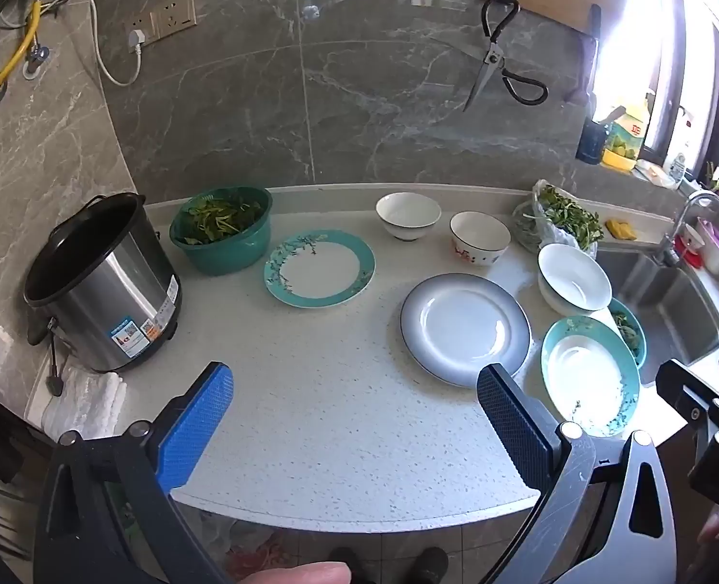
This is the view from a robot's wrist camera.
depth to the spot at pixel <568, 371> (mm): 355
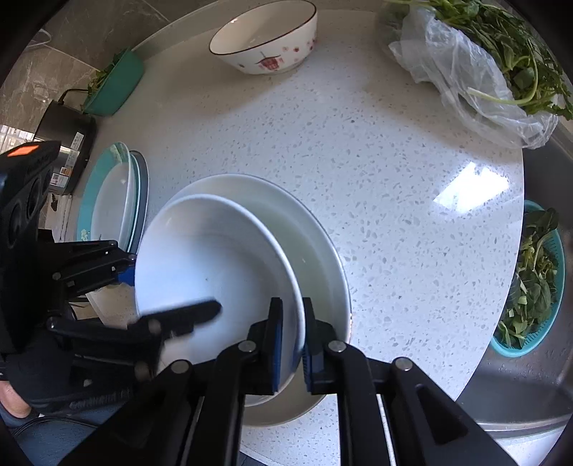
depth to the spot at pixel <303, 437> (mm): 161
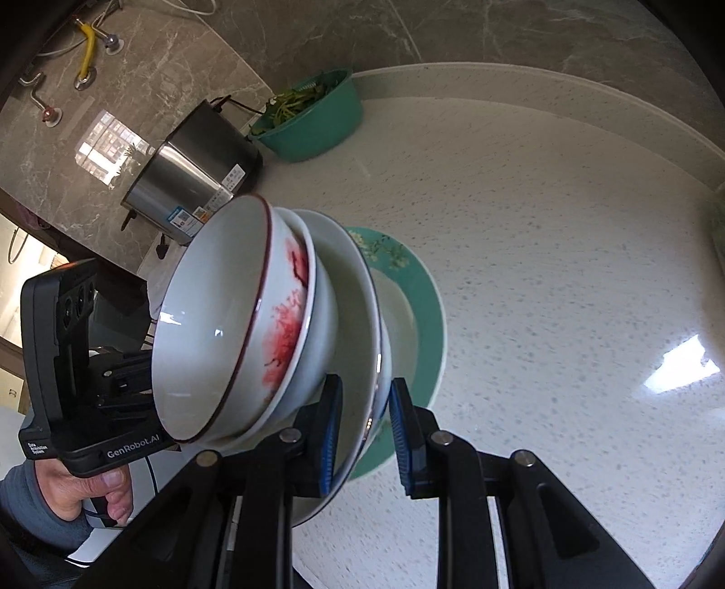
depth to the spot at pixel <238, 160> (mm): 372
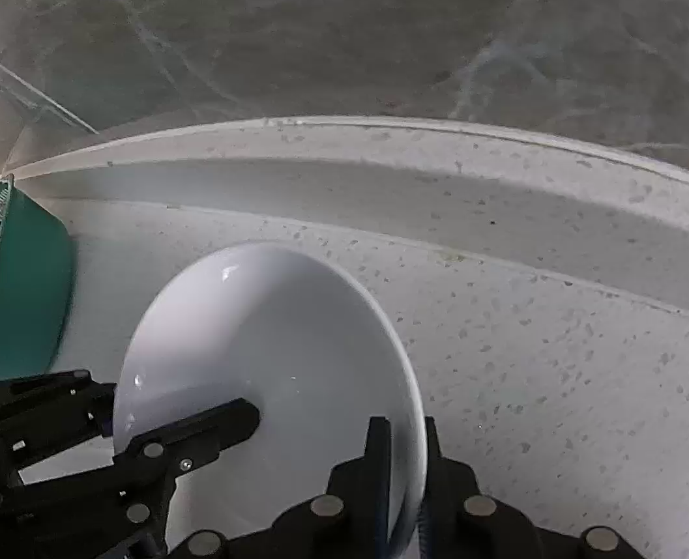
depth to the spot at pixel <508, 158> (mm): 112
